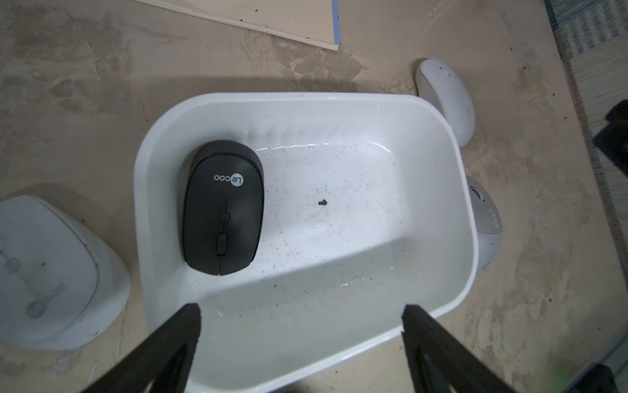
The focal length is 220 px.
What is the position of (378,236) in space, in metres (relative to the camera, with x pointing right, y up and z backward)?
(0.077, -0.045, -0.229)

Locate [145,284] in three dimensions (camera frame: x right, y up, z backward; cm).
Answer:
(-7.9, -4.4, -10.9)

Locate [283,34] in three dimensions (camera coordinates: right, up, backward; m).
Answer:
(-0.021, 0.145, -0.217)

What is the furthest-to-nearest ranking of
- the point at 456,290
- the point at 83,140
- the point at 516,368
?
the point at 516,368, the point at 456,290, the point at 83,140

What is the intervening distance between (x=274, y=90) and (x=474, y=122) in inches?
10.23

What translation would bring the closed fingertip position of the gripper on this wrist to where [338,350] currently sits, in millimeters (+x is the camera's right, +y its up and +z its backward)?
(22, -46, -47)

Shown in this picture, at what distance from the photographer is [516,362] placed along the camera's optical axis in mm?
280

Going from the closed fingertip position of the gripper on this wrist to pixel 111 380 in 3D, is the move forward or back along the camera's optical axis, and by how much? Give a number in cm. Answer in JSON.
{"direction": "back", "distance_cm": 3.6}

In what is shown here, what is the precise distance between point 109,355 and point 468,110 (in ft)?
1.37

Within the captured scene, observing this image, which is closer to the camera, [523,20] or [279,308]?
[279,308]

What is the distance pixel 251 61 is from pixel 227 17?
4.0 centimetres

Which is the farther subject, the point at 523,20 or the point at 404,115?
the point at 523,20

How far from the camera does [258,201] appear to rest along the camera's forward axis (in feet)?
0.54

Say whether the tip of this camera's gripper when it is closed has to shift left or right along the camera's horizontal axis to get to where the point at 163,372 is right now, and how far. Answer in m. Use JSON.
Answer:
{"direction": "left", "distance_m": 0.048}

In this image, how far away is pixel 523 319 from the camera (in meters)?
0.29

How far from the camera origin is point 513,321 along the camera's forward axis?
28.7cm

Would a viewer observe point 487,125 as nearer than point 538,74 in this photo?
Yes

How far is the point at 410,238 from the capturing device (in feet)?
0.79

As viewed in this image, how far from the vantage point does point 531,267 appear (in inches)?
12.30

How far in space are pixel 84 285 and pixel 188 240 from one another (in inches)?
2.30

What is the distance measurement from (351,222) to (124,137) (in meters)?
0.20

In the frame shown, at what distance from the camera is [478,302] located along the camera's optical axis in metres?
0.27

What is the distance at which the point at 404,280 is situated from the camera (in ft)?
0.75

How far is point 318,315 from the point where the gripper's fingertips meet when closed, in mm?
105

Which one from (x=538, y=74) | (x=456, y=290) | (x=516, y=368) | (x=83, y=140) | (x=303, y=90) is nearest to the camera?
(x=83, y=140)

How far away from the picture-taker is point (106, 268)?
0.14m

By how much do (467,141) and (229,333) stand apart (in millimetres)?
330
